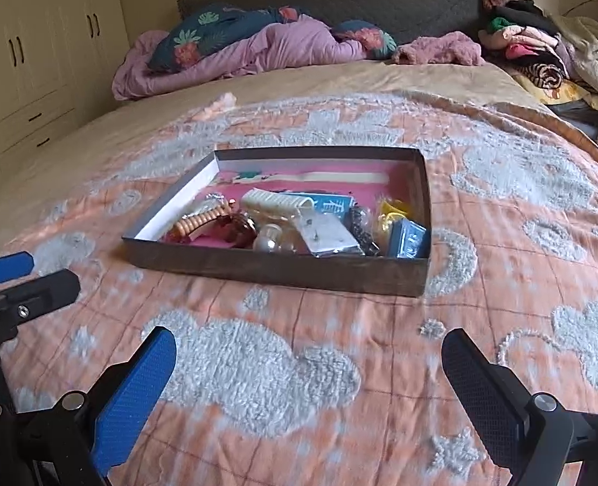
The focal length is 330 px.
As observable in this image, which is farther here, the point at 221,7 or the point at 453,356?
the point at 221,7

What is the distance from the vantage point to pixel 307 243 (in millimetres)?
269

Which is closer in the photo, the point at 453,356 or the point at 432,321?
the point at 453,356

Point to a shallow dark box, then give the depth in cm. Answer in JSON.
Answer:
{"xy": [268, 271], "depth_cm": 28.6}

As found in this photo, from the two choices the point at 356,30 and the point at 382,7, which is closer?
the point at 356,30

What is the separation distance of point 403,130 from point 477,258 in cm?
38.2

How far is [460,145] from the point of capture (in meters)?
0.494

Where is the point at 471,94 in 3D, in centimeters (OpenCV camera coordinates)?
(49.0, -42.5, 78.3)

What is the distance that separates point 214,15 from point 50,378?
1762 millimetres

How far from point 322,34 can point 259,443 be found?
1663 mm

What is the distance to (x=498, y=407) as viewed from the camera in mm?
66

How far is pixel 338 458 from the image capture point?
0.561ft

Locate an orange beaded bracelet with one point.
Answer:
[199,222]

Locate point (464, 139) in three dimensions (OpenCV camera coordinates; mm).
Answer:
(293, -184, 516)

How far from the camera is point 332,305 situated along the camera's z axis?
0.269 m

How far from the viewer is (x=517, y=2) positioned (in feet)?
3.969

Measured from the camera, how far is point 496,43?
48.99 inches

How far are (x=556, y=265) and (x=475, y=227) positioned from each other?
97mm

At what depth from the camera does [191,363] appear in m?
0.241
